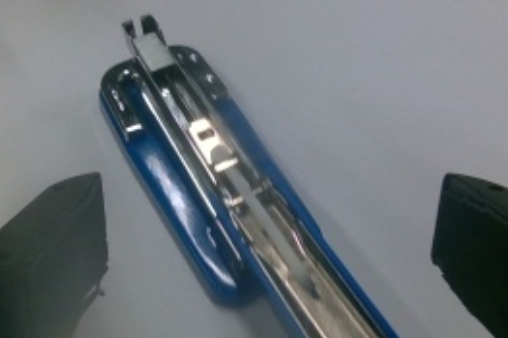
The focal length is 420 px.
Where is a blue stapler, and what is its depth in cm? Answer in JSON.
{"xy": [230, 205], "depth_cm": 14.6}
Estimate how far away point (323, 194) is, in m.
0.18
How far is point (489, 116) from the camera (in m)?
0.21
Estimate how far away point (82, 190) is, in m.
0.09
